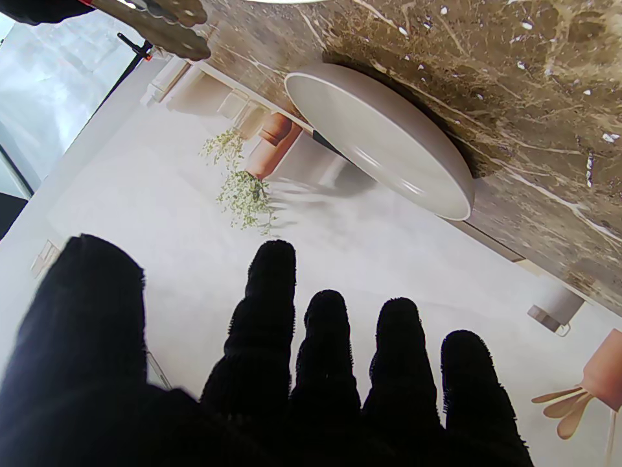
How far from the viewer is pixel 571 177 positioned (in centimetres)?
26.5

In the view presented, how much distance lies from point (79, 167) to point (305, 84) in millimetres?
983

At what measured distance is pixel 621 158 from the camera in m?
0.213

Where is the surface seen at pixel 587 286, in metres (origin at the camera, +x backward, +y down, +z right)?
(-0.459, 0.068, 0.356)

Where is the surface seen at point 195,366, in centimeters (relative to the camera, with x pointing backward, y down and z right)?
(-78.0, 29.7, -25.9)

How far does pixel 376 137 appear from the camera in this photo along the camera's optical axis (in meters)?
0.424

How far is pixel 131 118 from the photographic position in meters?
1.053

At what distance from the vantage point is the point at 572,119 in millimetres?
210

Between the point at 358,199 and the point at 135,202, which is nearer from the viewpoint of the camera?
the point at 358,199

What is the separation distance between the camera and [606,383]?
1.758 ft

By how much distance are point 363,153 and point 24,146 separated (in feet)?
6.004

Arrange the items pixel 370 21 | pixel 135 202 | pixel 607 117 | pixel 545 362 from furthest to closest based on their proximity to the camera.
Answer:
pixel 135 202, pixel 545 362, pixel 370 21, pixel 607 117

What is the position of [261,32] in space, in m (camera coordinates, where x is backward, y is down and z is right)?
(-0.407, -0.230, -0.057)

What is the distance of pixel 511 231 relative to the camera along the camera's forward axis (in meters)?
0.472

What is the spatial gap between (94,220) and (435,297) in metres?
0.920

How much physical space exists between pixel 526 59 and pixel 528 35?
17 mm

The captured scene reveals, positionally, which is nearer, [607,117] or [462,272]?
[607,117]

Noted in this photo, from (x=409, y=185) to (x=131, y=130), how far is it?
898 millimetres

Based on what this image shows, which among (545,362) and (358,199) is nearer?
(545,362)

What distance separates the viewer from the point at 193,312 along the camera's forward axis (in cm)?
81.6

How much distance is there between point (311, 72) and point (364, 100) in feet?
0.205

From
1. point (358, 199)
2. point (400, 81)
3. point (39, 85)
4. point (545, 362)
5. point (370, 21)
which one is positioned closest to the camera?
point (370, 21)

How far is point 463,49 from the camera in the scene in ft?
0.718
